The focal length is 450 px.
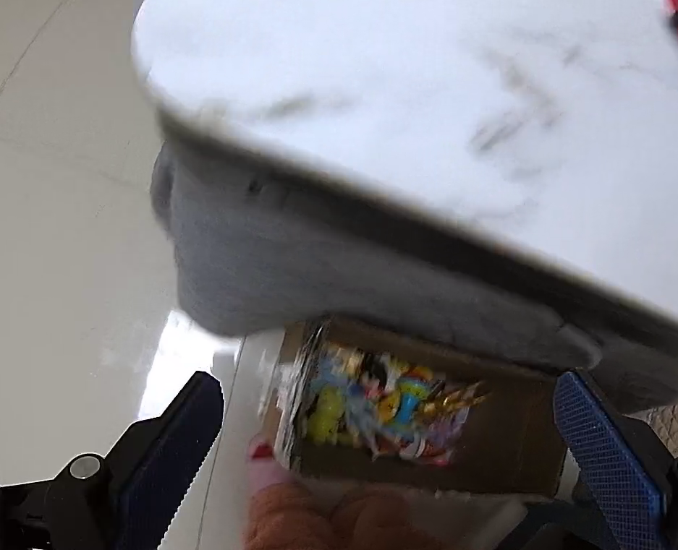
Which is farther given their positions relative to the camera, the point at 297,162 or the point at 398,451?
the point at 398,451

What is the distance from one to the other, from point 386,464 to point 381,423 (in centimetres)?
8.0

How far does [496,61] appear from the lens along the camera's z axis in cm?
19.8

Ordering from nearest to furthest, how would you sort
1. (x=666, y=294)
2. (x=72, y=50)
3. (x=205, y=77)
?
(x=205, y=77) < (x=666, y=294) < (x=72, y=50)

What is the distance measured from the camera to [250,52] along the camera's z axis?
161 mm

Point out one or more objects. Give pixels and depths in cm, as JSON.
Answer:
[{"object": "desk", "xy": [424, 43], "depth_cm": 18.7}]

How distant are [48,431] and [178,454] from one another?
891 millimetres

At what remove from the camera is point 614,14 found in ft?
0.830

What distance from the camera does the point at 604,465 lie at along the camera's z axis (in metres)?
0.077

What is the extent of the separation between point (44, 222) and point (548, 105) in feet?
3.050

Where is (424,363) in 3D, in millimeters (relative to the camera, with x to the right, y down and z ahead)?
(149, 158, 768)

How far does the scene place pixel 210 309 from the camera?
1.837 feet

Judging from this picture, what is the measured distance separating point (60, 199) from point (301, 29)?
33.41 inches

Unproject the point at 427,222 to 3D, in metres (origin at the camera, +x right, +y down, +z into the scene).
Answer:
(0.035, -0.021, 0.174)

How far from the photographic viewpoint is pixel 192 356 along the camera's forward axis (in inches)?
32.56

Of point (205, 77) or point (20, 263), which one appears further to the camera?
point (20, 263)

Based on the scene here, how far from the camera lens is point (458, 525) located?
2.798 feet

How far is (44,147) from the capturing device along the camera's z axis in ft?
2.606
